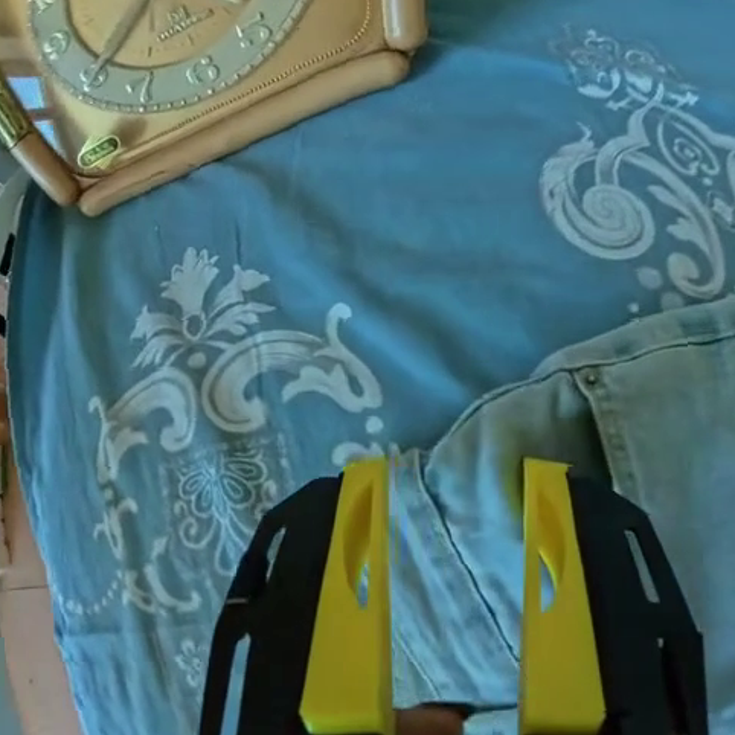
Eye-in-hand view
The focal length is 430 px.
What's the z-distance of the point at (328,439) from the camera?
Looks like 0.243 metres.
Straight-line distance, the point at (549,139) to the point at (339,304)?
Estimated: 0.179 metres.
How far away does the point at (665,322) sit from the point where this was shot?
Approximately 0.197 metres.
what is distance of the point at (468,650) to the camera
0.160 metres or so.
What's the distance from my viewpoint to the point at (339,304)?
Depth: 0.266 metres.
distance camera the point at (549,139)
Close to 0.261 metres.
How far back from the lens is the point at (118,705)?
The camera is 0.239 metres from the point at (118,705).
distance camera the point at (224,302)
0.297 metres, roughly.
